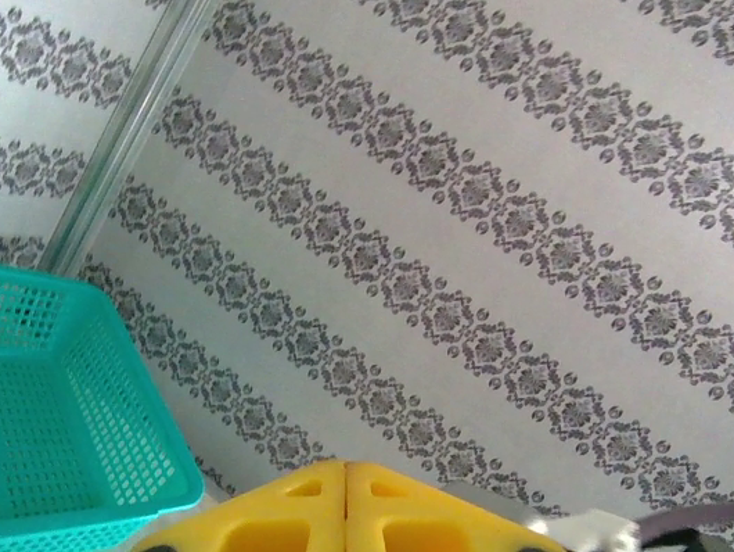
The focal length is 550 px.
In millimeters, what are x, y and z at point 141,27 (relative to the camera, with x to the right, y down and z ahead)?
(-268, -295, 638)

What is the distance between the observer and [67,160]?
66.6cm

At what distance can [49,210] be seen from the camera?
692 mm

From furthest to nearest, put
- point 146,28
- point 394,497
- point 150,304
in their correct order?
point 150,304 > point 146,28 > point 394,497

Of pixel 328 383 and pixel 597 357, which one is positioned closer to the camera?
pixel 597 357

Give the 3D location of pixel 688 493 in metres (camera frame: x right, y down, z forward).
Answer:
(0.347, 0.234, 0.592)

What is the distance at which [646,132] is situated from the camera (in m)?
0.56

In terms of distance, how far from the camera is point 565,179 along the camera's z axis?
589mm

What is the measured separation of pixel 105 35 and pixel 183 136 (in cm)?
14.3

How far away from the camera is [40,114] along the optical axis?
23.41 inches

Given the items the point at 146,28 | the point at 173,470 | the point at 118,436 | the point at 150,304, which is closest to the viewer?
the point at 173,470

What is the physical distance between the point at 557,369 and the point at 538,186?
0.20m

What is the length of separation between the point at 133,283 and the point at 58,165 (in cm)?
17.9

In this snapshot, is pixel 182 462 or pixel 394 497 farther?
pixel 182 462

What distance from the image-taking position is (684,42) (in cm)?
54.8

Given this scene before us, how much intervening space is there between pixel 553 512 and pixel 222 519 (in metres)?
0.65

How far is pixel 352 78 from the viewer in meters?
0.64

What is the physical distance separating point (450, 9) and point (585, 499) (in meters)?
0.57

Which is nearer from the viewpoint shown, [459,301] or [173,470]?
[173,470]

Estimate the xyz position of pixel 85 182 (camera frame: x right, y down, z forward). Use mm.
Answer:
(-376, -125, 709)

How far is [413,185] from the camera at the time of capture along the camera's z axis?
63.2 centimetres

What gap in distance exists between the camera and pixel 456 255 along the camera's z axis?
62.8 cm

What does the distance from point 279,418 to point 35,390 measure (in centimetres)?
29.3
